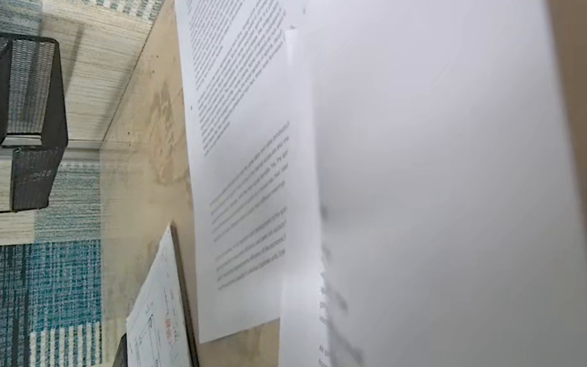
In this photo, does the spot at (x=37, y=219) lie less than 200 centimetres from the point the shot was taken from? Yes.
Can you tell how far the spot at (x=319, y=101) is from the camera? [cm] Approx. 20.2 centimetres.
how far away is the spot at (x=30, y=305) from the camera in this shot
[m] Approx. 0.815 metres.
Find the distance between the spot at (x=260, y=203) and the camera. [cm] Approx. 26.0 centimetres.
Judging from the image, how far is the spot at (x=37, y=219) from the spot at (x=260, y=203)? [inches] Approx. 29.1 inches.
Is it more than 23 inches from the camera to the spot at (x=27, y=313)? Yes.
